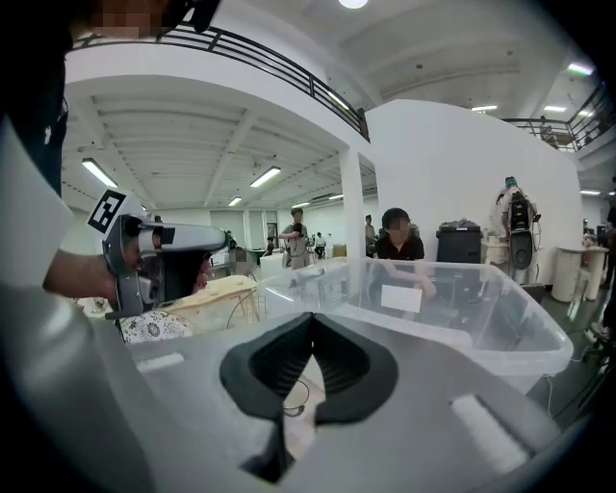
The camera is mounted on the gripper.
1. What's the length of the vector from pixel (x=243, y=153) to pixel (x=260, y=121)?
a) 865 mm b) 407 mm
a)
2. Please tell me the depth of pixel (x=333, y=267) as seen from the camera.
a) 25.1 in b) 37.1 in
a)
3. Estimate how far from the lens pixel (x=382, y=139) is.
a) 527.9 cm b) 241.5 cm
b)
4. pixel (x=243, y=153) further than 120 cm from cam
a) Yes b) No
a)
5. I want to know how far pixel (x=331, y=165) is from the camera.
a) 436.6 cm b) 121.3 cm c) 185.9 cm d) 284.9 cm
d)
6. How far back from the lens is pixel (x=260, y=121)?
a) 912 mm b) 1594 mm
b)
